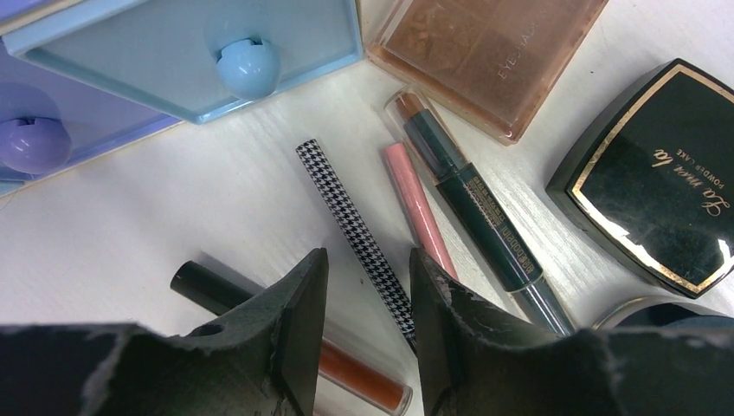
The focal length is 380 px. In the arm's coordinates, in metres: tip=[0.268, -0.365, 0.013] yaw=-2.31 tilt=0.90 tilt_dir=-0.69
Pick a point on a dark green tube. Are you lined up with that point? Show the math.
Dark green tube: pixel (472, 208)
Going straight down, the gripper lands at: (368, 255)
Gap right in the picture ~ 0.040 m
Gap up in the picture ~ 0.019 m
Picture right, in the arm's axes = (cos(yaw), sin(yaw)) = (cos(-2.31), sin(-2.31)) = (-0.674, -0.739)
Picture up, in the arm's axes = (-sin(yaw), cos(yaw)) = (0.739, -0.674)
Move = gap right * picture right + gap up * picture up = 0.040 * (-0.674, -0.739) + 0.019 * (0.739, -0.674) = (-0.013, -0.042) m
New position = tip + move = (0.268, -0.365) + (-0.013, -0.042) = (0.255, -0.407) m
Length of the move = sqrt((-0.013)**2 + (-0.042)**2) = 0.044 m
Lined up (within 0.02 m)? 0.044 >= 0.02, so no
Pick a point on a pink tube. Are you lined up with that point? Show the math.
Pink tube: pixel (415, 204)
Going straight down, the gripper lands at: (368, 255)
Gap right in the picture ~ 0.019 m
Gap up in the picture ~ 0.021 m
Picture right, in the arm's axes = (cos(yaw), sin(yaw)) = (cos(-2.31), sin(-2.31)) = (-0.674, -0.739)
Picture up, in the arm's axes = (-sin(yaw), cos(yaw)) = (0.739, -0.674)
Move = gap right * picture right + gap up * picture up = 0.019 * (-0.674, -0.739) + 0.021 * (0.739, -0.674) = (0.003, -0.028) m
New position = tip + move = (0.268, -0.365) + (0.003, -0.028) = (0.271, -0.393) m
Length of the move = sqrt(0.003**2 + (-0.028)**2) = 0.028 m
Lined up (within 0.02 m)? 0.028 >= 0.02, so no
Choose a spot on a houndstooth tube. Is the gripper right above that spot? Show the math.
Houndstooth tube: pixel (350, 221)
Going straight down, the gripper lands at: (368, 255)
Gap right in the picture ~ -0.006 m
Gap up in the picture ~ 0.014 m
Picture right, in the arm's axes = (cos(yaw), sin(yaw)) = (cos(-2.31), sin(-2.31)) = (-0.674, -0.739)
Picture up, in the arm's axes = (-sin(yaw), cos(yaw)) = (0.739, -0.674)
Move = gap right * picture right + gap up * picture up = -0.006 * (-0.674, -0.739) + 0.014 * (0.739, -0.674) = (0.014, -0.005) m
New position = tip + move = (0.268, -0.365) + (0.014, -0.005) = (0.282, -0.370) m
Length of the move = sqrt(0.014**2 + (-0.005)**2) = 0.015 m
Lined up (within 0.02 m)? 0.015 < 0.02, so yes
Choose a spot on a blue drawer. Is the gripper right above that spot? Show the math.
Blue drawer: pixel (172, 52)
Going straight down, the gripper lands at: (368, 255)
Gap right in the picture ~ -0.049 m
Gap up in the picture ~ 0.061 m
Picture right, in the arm's axes = (cos(yaw), sin(yaw)) = (cos(-2.31), sin(-2.31)) = (-0.674, -0.739)
Picture up, in the arm's axes = (-sin(yaw), cos(yaw)) = (0.739, -0.674)
Move = gap right * picture right + gap up * picture up = -0.049 * (-0.674, -0.739) + 0.061 * (0.739, -0.674) = (0.078, -0.005) m
New position = tip + move = (0.268, -0.365) + (0.078, -0.005) = (0.346, -0.370) m
Length of the move = sqrt(0.078**2 + (-0.005)**2) = 0.078 m
Lined up (within 0.02 m)? 0.078 >= 0.02, so no
